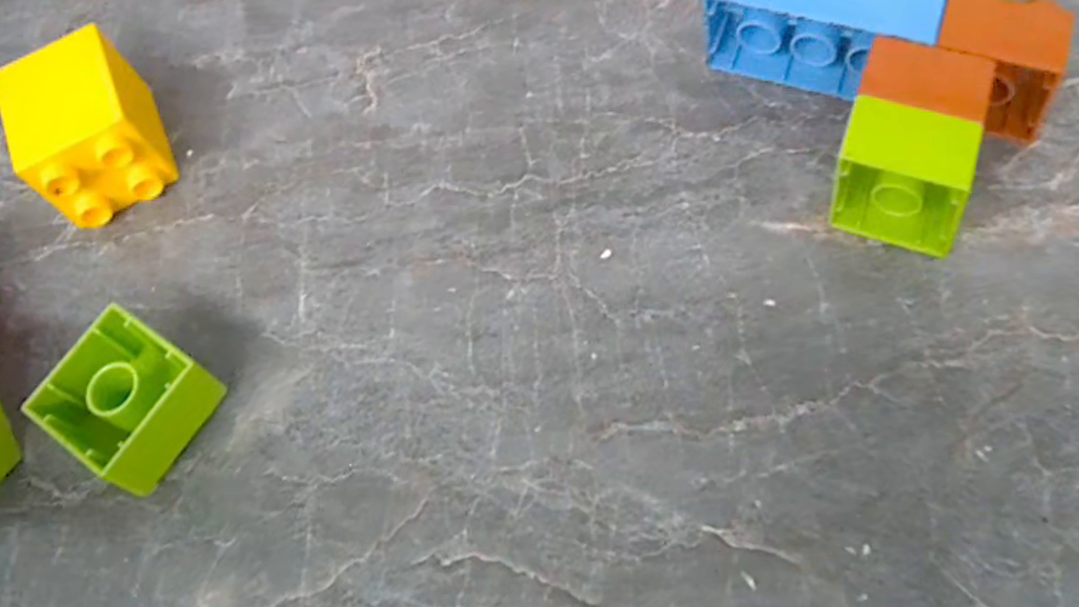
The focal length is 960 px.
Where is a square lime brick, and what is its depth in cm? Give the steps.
Position in the image: (129, 396)
Opposite edges: (66, 355), (184, 447)
Apparent size = √((184 − 66)² + (447 − 355)²) = 150 px
Actual size ≈ 3.9 cm
Distance = focal length × actual size / apparent size = 960 × 3.9 / 150 = 25.0 cm
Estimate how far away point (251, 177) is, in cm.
29.3
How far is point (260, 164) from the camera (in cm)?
29.5
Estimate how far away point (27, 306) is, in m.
0.282
